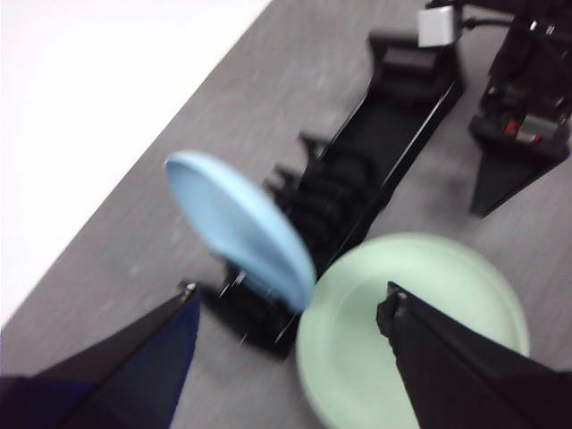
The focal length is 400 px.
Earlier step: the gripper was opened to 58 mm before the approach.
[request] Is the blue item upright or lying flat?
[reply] Upright, tilted on its edge
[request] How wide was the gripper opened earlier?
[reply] 58 mm
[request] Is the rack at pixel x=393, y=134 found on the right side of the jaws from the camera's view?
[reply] yes
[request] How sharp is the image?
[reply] The image is soft and somewhat blurry.
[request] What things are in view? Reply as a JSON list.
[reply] ["blue plate", "pale green plate", "black rack", "gripper fingers", "black mechanical device", "grey surface"]
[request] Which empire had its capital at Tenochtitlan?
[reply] The Aztec Empire
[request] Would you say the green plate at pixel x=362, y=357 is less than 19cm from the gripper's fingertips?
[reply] no
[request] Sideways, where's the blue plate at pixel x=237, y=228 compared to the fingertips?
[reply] left by 6.4cm
